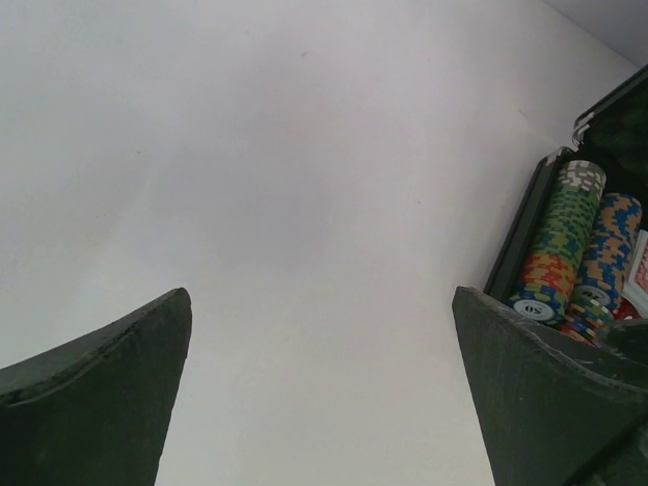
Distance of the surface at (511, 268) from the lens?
12.7 in or so.
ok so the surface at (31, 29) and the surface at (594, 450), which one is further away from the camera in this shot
Looks like the surface at (31, 29).
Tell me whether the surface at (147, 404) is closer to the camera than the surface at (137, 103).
Yes.
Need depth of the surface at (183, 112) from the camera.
About 12.1 in.
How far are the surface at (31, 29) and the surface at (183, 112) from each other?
~4.2 in
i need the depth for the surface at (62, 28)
Close to 11.6 in.
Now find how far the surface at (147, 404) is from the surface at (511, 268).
10.9 in or so.
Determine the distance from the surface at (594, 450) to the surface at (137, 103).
Around 12.1 in, point to point.
